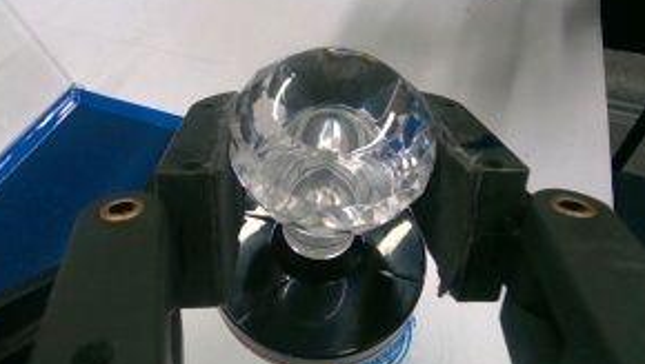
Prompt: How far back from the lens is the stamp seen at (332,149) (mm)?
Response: 68 mm

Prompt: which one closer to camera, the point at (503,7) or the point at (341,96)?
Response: the point at (341,96)

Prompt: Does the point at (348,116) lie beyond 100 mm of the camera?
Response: no

